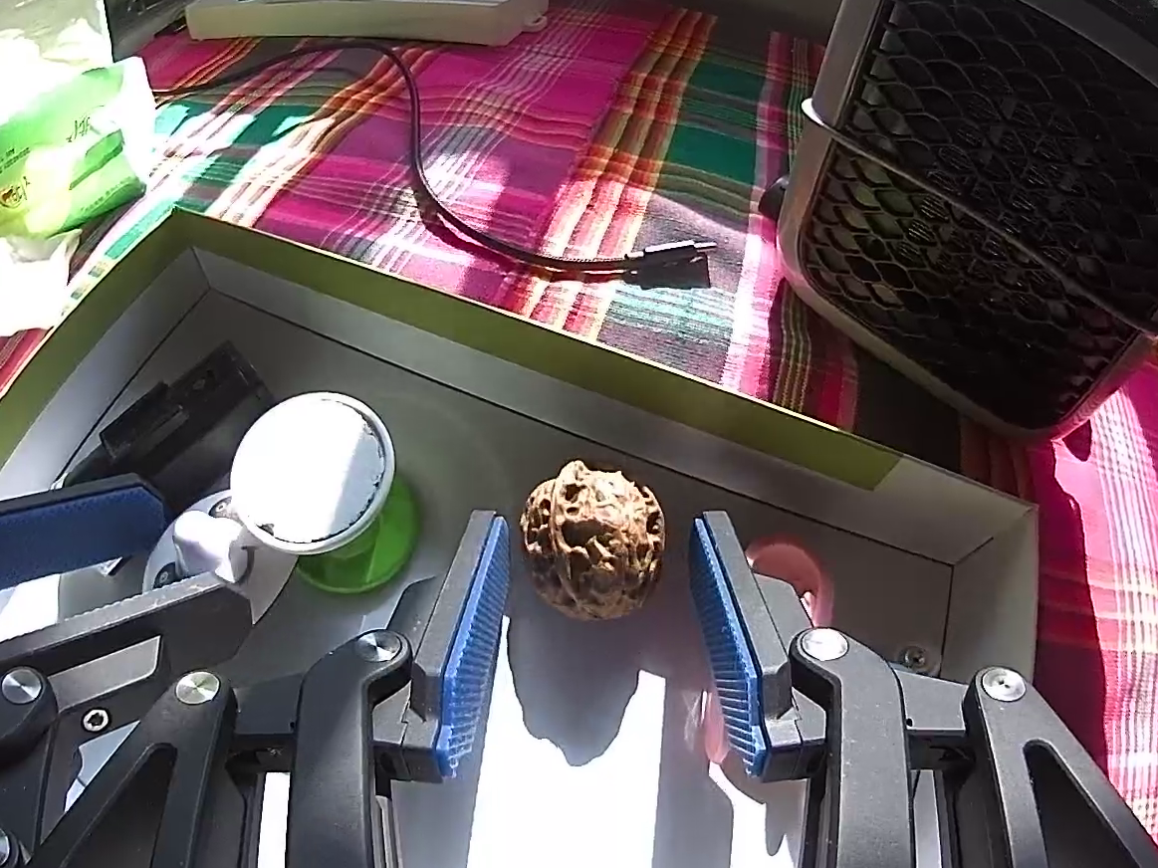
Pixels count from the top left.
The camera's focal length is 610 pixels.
Between the power strip and the walnut, the nearer to the camera turns out to be the walnut.
To grasp the walnut, the gripper must open about 1 in.
